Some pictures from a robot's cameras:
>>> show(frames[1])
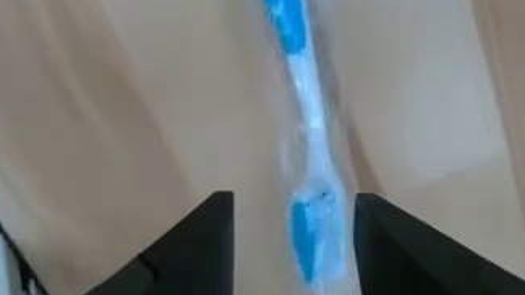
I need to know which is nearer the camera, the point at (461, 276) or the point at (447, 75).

The point at (461, 276)

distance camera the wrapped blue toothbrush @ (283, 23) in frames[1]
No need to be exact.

~13 centimetres

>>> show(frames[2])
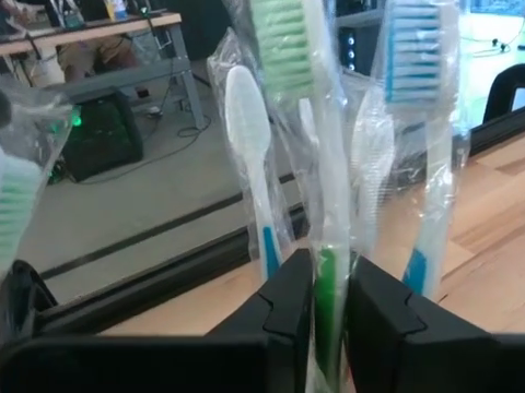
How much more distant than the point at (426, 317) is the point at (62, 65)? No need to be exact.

~262 centimetres

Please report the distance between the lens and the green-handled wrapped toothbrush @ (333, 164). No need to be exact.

~8 centimetres

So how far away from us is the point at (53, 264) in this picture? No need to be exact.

~178 centimetres

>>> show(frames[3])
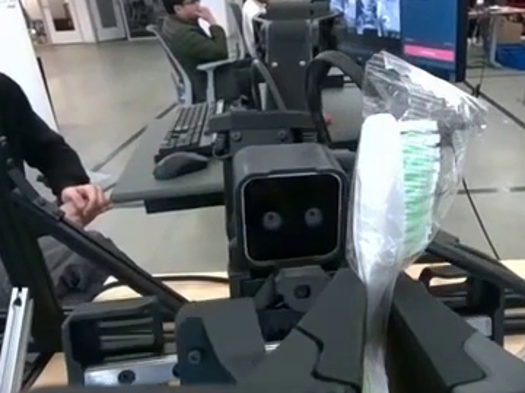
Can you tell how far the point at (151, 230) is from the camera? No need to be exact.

~290 centimetres

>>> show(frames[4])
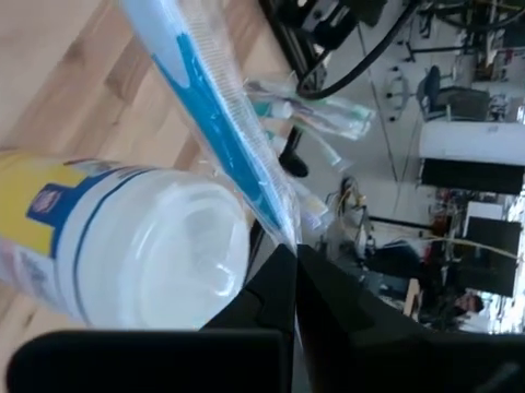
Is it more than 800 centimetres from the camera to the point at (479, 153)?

No

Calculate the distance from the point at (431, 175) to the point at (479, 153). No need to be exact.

~76 centimetres

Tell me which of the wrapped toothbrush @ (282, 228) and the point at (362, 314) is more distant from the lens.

The wrapped toothbrush @ (282, 228)

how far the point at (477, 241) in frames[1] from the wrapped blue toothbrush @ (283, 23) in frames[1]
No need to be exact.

~9 centimetres

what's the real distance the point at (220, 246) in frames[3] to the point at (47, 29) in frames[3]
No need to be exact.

~434 centimetres

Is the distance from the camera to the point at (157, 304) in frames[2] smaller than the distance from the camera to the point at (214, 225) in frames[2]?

Yes

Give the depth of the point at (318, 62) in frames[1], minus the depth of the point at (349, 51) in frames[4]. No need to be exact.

-312 centimetres

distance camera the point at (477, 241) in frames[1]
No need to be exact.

~16 centimetres

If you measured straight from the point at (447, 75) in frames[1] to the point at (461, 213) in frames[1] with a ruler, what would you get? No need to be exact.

~4 centimetres

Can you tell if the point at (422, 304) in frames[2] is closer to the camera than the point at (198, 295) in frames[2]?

Yes

